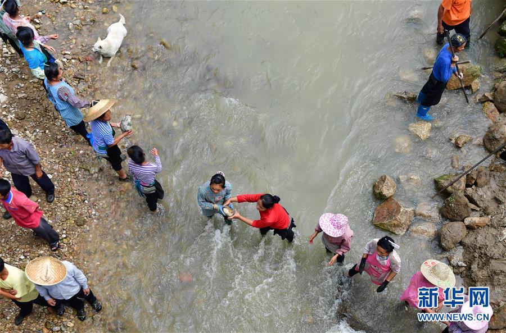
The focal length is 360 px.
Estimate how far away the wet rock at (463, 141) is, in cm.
724.6
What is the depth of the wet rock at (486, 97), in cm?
778.9
